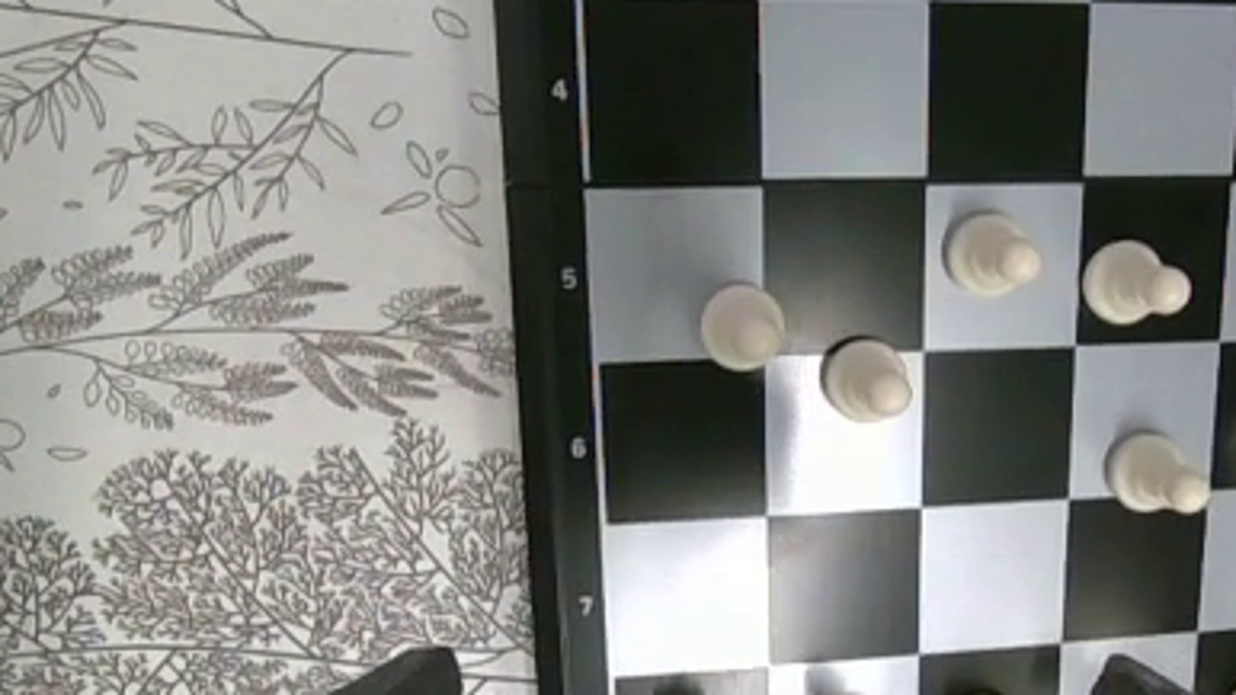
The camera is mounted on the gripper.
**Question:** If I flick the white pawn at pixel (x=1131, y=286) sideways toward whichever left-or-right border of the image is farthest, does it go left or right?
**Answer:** left

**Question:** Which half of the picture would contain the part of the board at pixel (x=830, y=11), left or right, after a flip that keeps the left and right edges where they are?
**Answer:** right

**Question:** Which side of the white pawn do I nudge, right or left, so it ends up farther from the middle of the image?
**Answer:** left

